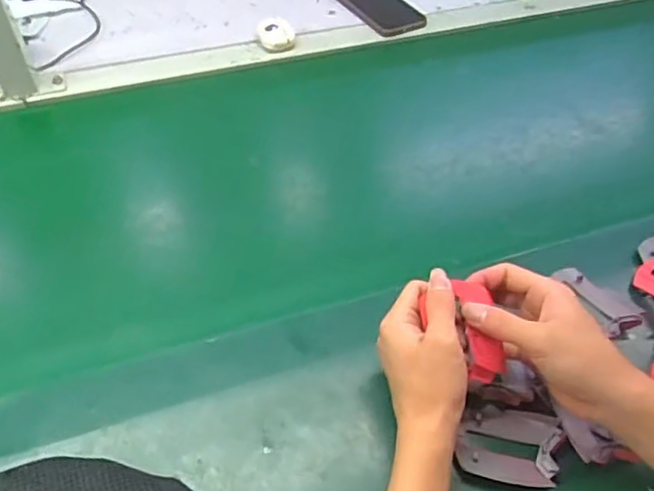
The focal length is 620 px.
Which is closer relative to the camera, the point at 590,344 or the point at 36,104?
the point at 590,344

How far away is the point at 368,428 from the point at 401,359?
0.249ft

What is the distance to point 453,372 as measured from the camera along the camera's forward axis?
1.362 ft

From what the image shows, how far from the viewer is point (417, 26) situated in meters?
0.844

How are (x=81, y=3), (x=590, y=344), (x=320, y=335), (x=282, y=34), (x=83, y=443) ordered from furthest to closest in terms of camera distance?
(x=81, y=3) > (x=282, y=34) > (x=320, y=335) > (x=83, y=443) > (x=590, y=344)

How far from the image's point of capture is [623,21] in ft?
2.942

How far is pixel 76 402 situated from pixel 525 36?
0.736 meters

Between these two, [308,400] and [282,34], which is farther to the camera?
[282,34]

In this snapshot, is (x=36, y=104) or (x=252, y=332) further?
(x=36, y=104)

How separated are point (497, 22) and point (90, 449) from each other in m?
0.739

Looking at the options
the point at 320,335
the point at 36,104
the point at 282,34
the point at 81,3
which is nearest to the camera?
the point at 320,335

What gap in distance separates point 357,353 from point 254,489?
13.3 centimetres

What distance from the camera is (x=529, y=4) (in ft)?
2.906

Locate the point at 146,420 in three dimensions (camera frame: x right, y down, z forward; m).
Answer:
(-0.136, 0.133, 0.470)

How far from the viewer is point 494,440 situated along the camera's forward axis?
46.5 cm

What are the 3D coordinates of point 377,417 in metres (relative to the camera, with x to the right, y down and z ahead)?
(0.039, 0.133, 0.477)

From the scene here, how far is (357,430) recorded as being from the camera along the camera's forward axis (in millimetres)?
471

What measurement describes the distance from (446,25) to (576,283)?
1.515 feet

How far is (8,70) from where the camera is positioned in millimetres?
717

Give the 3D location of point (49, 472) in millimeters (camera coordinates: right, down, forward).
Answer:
(-187, 153, 422)

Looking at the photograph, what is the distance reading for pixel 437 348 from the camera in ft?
1.376

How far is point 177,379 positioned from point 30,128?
39.3cm

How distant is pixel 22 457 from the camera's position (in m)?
0.451
